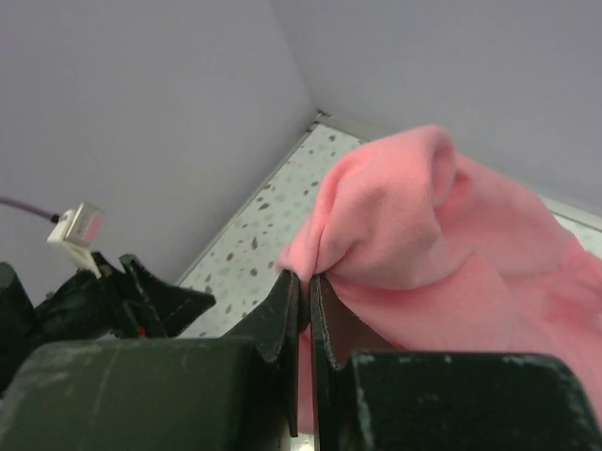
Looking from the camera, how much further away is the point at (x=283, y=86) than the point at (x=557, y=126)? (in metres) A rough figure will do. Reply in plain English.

The range offset of the point at (x=283, y=86) beyond the point at (x=557, y=126) is 0.33 meters.

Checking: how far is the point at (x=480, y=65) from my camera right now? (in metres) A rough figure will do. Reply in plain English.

The estimated depth of the point at (x=480, y=65) from the camera is 0.51 meters.

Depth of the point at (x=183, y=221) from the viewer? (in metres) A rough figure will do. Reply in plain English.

The point at (x=183, y=221) sits 0.80 meters from the camera.

